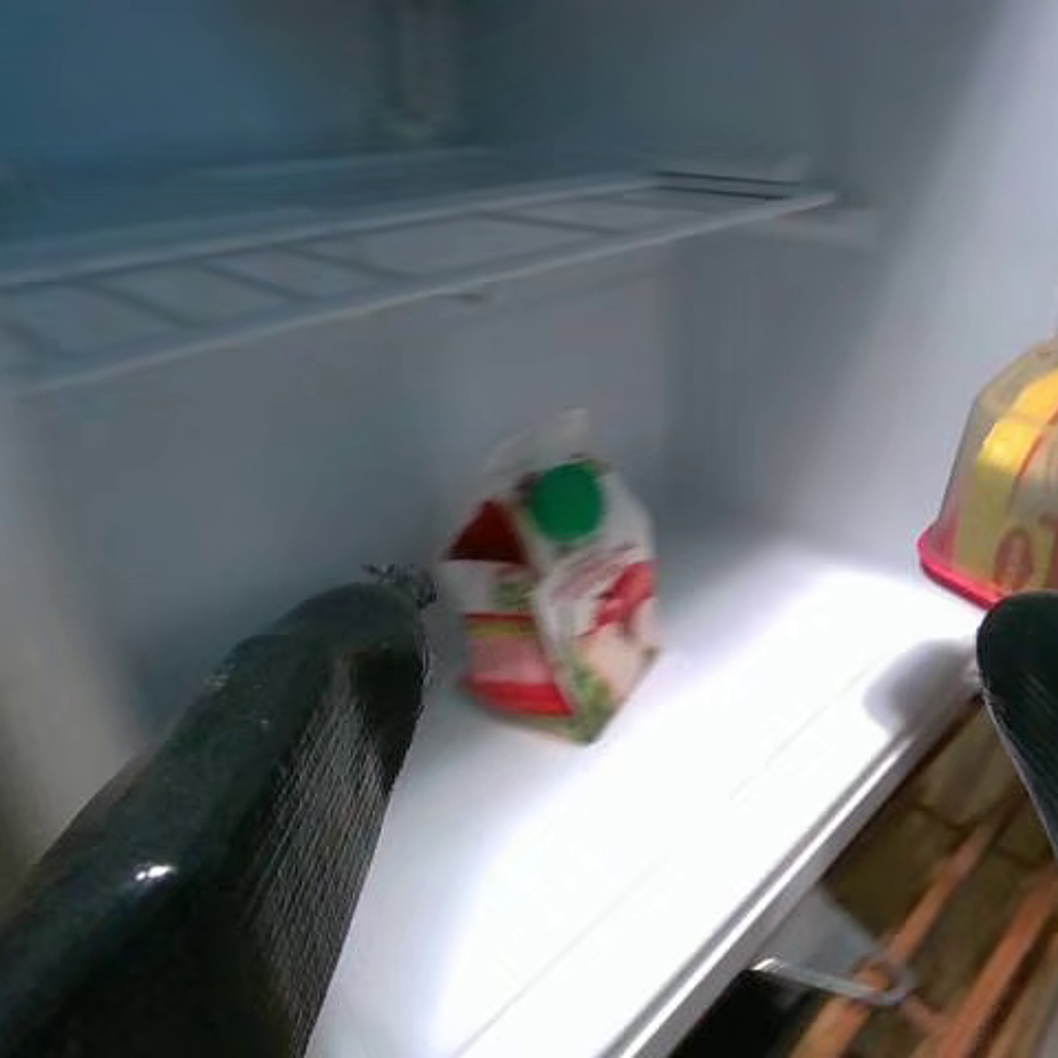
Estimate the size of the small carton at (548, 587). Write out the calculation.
Real span: about 11.8 cm
Endpoints: (540, 427), (556, 729)
Span in the image = sqrt((556 - 540)^2 + (729 - 427)^2) = 302 px
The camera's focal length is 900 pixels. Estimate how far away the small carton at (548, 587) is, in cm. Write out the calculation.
Distance = focal length * real span / span in the image = 900 * 11.8 / 302 = 35.2 cm
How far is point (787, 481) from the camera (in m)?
0.453
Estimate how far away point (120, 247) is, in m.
0.291
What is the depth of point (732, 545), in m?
0.474
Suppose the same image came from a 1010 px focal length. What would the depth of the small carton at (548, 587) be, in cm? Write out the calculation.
Distance = focal length * real span / span in the image = 1010 * 11.8 / 302 = 39.5 cm
